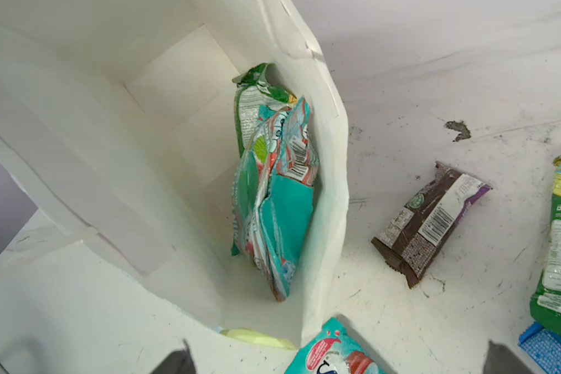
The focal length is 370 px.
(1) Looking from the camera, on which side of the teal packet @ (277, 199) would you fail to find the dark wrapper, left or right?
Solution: left
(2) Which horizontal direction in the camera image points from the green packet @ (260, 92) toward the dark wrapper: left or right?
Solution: right
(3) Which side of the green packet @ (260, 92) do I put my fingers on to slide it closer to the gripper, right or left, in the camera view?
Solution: left
